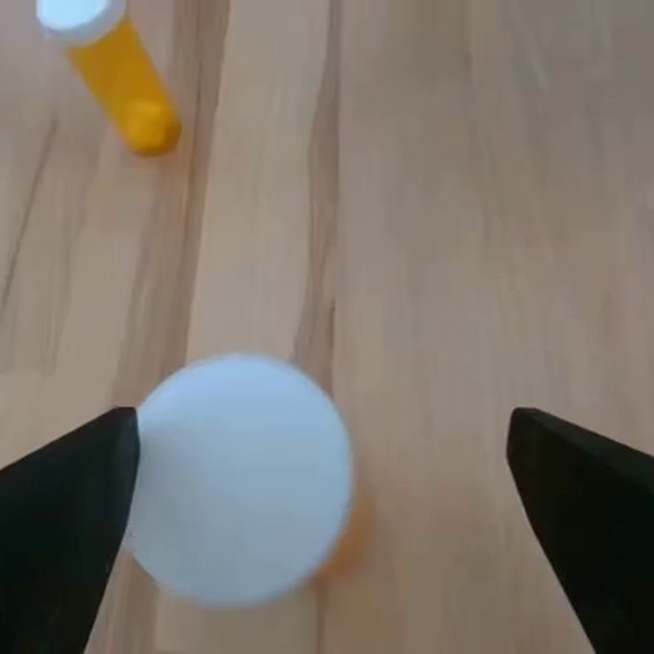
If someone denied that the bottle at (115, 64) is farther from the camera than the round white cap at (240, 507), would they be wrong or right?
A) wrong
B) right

A)

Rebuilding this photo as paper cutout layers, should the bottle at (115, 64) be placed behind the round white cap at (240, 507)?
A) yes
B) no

A)

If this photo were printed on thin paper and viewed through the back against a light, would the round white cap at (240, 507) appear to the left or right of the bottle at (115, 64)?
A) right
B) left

B)

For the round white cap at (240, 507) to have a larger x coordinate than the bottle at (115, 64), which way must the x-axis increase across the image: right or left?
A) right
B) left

A)

